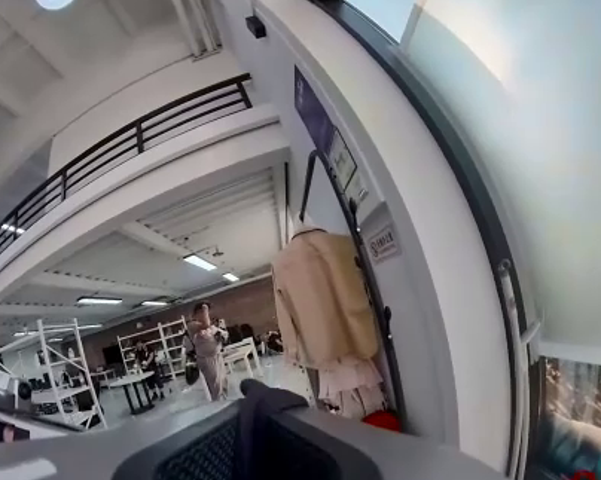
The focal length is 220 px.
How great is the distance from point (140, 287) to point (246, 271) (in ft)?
8.583

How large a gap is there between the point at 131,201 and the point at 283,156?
4.990 feet

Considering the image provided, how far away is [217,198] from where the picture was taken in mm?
2854

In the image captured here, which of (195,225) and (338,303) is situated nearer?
(338,303)

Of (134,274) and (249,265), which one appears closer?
(134,274)

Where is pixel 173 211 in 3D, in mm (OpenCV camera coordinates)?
(-1639, -429, 2693)

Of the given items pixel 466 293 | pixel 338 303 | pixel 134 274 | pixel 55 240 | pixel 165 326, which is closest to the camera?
pixel 466 293

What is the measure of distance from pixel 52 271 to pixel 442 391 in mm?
4803

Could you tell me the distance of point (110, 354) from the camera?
392.9cm

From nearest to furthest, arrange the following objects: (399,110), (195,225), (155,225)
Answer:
(399,110) → (155,225) → (195,225)

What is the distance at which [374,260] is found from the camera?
3.627ft

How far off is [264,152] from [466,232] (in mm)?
1745

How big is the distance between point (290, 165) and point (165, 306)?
4756mm

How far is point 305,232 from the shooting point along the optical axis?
50.94 inches

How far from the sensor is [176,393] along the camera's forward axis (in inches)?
153.11

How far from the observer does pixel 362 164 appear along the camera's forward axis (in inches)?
34.15

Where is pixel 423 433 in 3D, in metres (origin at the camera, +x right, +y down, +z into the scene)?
(0.640, 0.873, 0.785)

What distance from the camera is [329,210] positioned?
1.436 metres

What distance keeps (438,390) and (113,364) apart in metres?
6.492

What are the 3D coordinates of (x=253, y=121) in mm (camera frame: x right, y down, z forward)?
(-394, -1105, 1996)

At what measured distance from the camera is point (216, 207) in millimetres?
3051

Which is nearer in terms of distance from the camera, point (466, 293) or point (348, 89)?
point (466, 293)

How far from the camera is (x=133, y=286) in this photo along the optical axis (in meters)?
4.218
